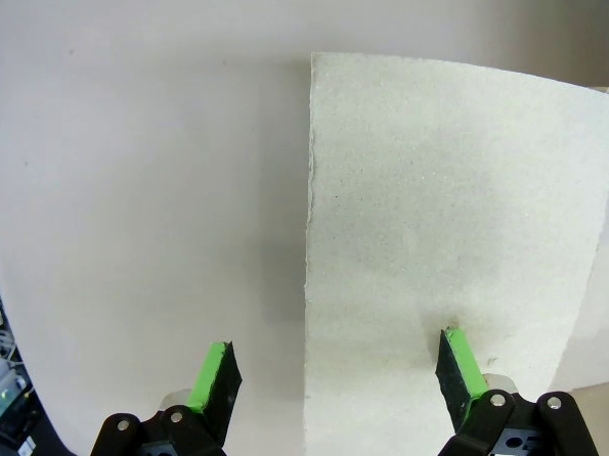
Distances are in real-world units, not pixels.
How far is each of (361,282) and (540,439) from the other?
79 millimetres

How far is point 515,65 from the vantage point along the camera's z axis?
0.196 m

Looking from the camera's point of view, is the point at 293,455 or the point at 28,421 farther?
the point at 28,421

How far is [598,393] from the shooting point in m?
0.256

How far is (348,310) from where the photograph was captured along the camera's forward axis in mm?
131

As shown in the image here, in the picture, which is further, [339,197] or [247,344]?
[247,344]

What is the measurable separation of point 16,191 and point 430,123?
316 millimetres

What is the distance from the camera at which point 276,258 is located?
0.810 feet

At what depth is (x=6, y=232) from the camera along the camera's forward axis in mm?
261

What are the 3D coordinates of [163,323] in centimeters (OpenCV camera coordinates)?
(-11.1, 7.5, 27.1)

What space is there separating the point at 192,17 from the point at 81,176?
0.454ft

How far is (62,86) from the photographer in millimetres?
219

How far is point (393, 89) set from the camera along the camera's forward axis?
106mm

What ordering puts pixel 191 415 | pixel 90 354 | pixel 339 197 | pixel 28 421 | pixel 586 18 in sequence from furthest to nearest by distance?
pixel 28 421
pixel 90 354
pixel 586 18
pixel 339 197
pixel 191 415

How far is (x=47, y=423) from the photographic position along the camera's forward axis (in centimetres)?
123.4

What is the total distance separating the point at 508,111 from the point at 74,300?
32.9cm

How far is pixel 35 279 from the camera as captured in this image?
272mm

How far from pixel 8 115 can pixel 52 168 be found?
0.071 meters

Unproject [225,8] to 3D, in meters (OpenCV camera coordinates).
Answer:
(-0.049, -0.137, 0.200)

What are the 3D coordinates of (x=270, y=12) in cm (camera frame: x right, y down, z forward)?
(-2.1, -13.1, 20.0)

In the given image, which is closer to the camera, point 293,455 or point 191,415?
point 191,415

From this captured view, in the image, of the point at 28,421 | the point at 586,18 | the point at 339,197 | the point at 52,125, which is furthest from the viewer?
the point at 28,421

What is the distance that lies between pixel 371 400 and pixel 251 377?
6.37 inches
